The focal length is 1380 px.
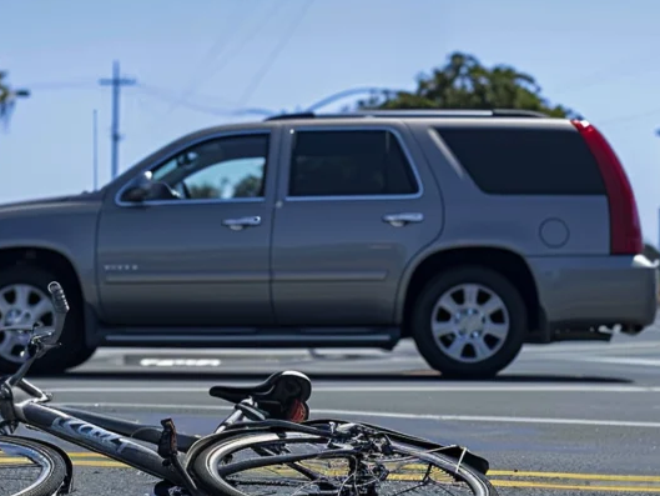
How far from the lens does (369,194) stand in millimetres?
10196

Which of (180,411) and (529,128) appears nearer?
(180,411)

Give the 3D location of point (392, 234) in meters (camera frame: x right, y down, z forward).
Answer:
(0.45, -0.10, 9.99)

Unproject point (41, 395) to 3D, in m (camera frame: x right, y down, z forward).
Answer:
(-0.99, 0.51, 4.70)

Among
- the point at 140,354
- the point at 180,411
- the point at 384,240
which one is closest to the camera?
the point at 180,411

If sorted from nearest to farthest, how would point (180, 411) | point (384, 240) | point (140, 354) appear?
point (180, 411), point (384, 240), point (140, 354)

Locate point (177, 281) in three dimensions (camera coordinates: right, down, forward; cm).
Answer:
(-111, 25, 1005)

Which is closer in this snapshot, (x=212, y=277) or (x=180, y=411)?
(x=180, y=411)

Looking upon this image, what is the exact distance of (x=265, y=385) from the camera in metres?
4.64

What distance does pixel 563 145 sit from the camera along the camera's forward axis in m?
10.3

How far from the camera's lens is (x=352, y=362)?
13.9 meters

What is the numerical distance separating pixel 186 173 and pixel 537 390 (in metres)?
3.15

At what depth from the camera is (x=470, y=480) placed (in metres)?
4.46

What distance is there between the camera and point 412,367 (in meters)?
12.8

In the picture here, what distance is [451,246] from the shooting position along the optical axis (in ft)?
32.8

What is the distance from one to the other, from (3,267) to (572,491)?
6.23 meters

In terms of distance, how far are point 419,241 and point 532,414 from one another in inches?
103

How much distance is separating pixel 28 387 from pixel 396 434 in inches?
50.2

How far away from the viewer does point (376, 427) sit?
4522 mm

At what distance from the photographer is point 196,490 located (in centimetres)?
423

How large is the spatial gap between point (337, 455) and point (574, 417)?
3412 millimetres

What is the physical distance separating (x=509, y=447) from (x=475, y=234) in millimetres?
3837
